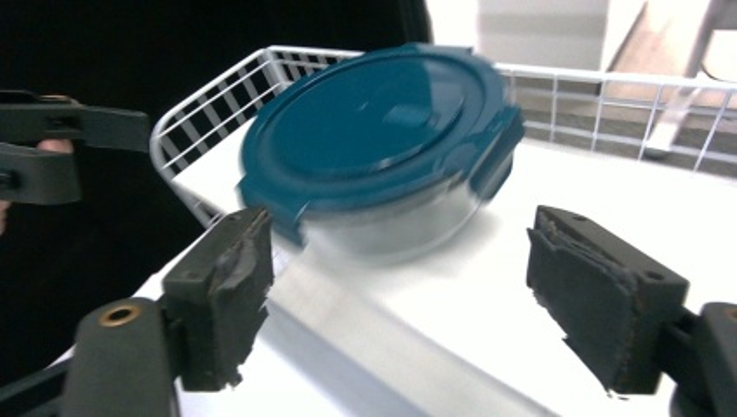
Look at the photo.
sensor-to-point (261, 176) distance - 19.5 cm
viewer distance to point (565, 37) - 155.6 cm
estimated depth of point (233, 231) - 8.5 cm
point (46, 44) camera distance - 90.5 cm
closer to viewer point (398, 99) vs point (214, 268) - point (214, 268)
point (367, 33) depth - 146.2 cm
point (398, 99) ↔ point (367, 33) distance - 139.8 cm
